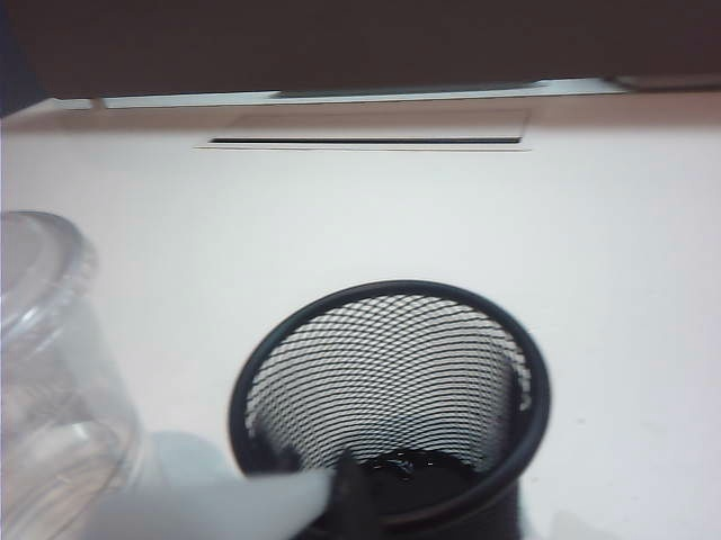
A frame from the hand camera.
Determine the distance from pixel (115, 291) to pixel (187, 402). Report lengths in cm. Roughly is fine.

15 cm

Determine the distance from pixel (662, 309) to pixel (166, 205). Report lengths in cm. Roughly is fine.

43 cm

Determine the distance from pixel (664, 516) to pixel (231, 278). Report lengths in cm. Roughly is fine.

29 cm

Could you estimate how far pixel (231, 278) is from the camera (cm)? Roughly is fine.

38 cm

